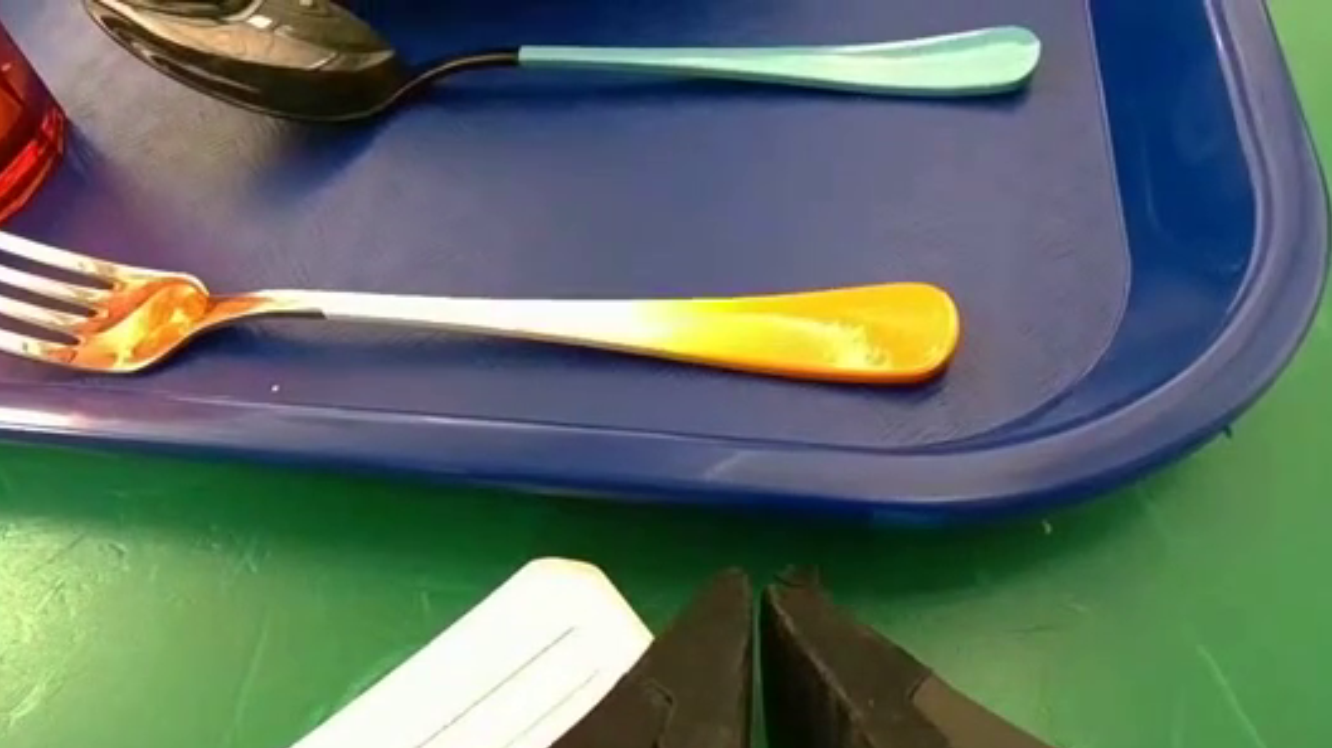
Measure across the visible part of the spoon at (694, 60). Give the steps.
Physical size ≈ 18.4 cm
Opposite edges: (147, 60), (1036, 60)
Size in the image = 1036 - 147 = 889 px
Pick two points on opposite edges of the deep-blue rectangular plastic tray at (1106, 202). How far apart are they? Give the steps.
Physical size ≈ 21.2 cm
Opposite edges: (112, 259), (1325, 259)
Size in the image = 1325 - 112 = 1213 px
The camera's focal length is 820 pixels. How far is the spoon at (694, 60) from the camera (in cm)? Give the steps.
Depth = focal length * physical size / size in the image = 820 * 18.4 / 889 = 17.0 cm
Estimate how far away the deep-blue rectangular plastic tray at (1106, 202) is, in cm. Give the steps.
Depth = focal length * physical size / size in the image = 820 * 21.2 / 1213 = 14.3 cm
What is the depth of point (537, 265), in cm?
15.1
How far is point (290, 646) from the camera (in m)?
0.119
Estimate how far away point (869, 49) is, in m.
0.163
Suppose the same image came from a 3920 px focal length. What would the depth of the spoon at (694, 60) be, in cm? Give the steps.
Depth = focal length * physical size / size in the image = 3920 * 18.4 / 889 = 81.1 cm
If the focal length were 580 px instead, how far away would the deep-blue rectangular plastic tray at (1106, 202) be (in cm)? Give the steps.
Depth = focal length * physical size / size in the image = 580 * 21.2 / 1213 = 10.1 cm
